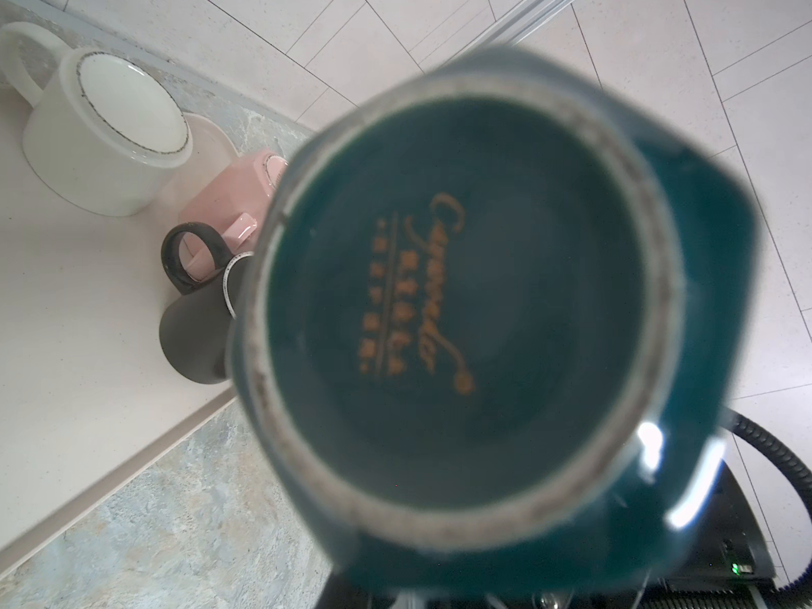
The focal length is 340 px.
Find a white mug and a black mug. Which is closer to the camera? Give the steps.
White mug: pixel (107, 134), depth ≈ 22.7 cm
Black mug: pixel (196, 322), depth ≈ 25.9 cm
Depths: 22.7 < 25.9
Answer: white mug
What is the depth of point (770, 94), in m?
0.46
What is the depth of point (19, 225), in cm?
23.5
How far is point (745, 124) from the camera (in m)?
0.48
